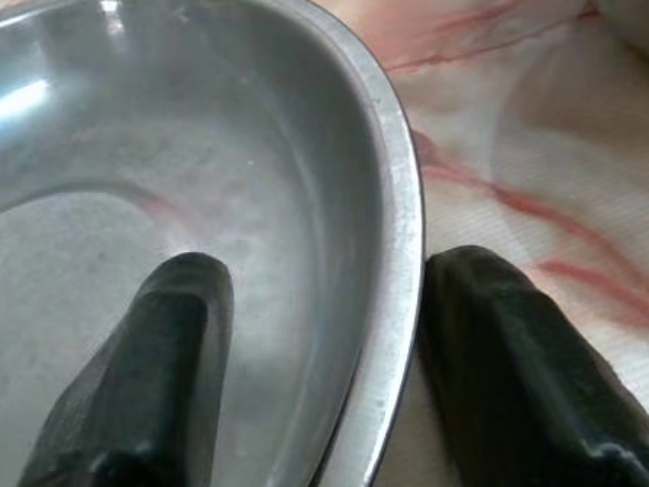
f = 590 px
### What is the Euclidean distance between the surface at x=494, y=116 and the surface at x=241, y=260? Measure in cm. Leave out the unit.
6.8

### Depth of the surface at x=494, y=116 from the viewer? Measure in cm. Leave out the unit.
14.0

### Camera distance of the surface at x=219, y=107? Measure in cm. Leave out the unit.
15.2

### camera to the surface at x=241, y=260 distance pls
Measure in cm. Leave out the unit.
13.3

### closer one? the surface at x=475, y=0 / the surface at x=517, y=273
surface at x=517, y=273

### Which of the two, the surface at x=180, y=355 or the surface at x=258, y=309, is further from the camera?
surface at x=258, y=309

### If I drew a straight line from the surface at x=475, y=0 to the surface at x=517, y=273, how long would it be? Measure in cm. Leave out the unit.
11.3

